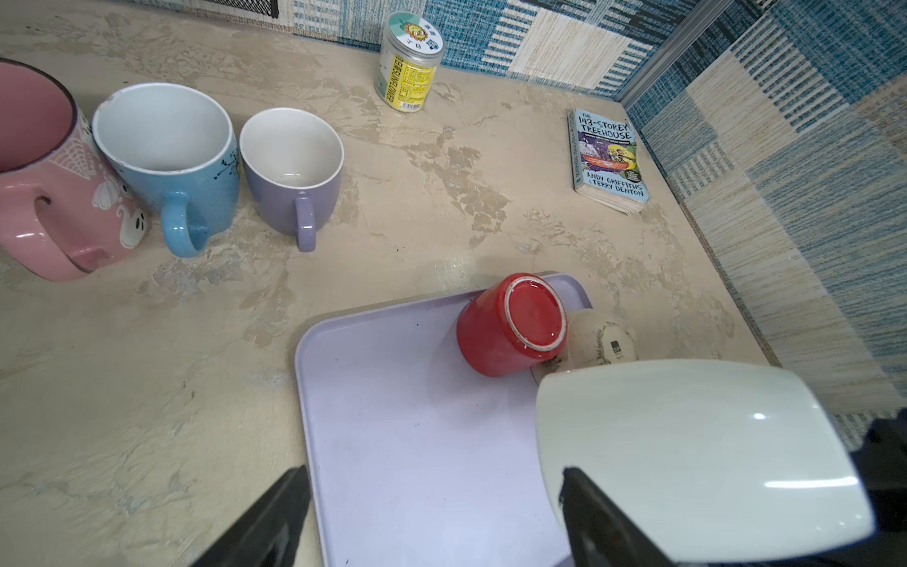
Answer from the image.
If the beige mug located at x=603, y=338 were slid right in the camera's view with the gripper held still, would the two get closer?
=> no
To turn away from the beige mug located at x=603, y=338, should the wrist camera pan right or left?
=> left
